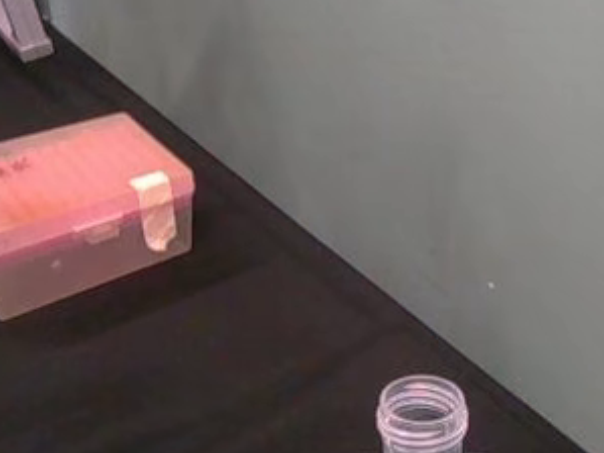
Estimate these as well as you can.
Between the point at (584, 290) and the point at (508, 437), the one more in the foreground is the point at (508, 437).
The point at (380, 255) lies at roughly 1.036 m from the camera.
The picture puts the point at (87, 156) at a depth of 0.448 m.
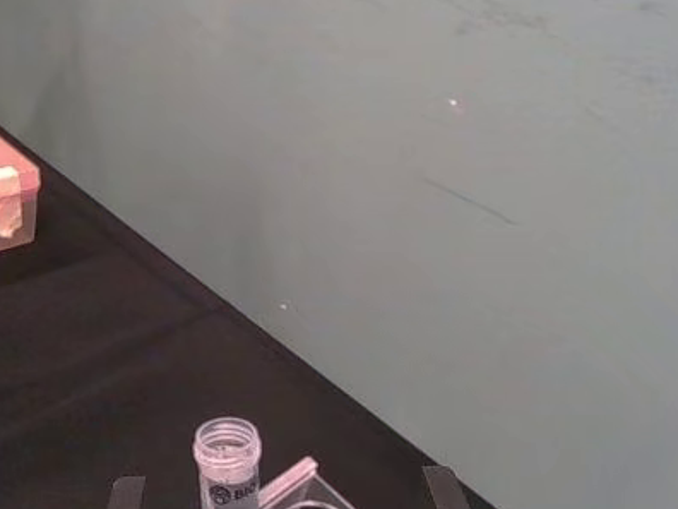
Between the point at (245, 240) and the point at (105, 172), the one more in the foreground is the point at (245, 240).
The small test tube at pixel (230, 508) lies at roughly 0.183 m from the camera.
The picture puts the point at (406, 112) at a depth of 0.711 m.
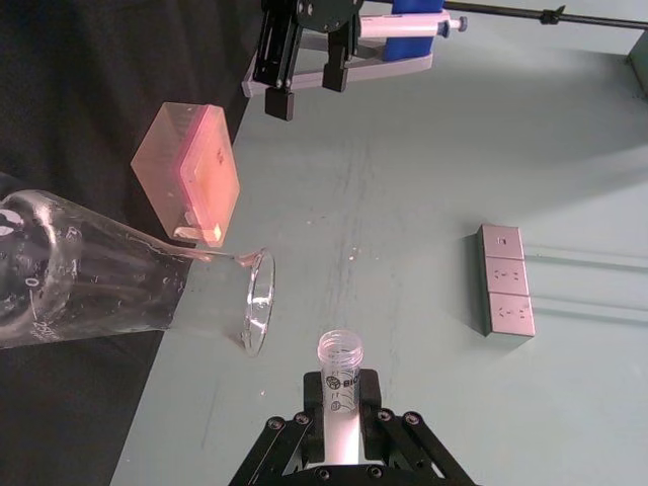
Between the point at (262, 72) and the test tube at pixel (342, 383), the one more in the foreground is the test tube at pixel (342, 383).
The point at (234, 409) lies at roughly 0.710 m from the camera.
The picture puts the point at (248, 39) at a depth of 0.564 m.
